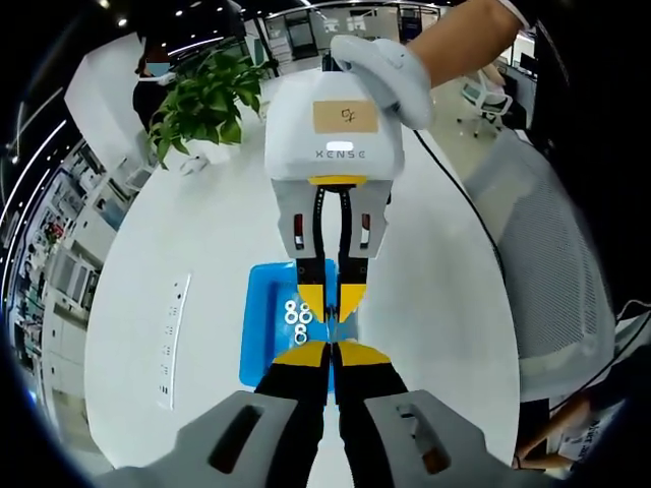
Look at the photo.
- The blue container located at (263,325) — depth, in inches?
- 11.3 in
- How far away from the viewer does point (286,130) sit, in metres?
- 0.075 m
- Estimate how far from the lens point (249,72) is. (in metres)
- 0.415 m
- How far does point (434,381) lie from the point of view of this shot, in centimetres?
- 21.3 cm
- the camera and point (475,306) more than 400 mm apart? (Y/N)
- N
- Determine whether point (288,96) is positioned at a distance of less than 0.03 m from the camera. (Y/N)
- N
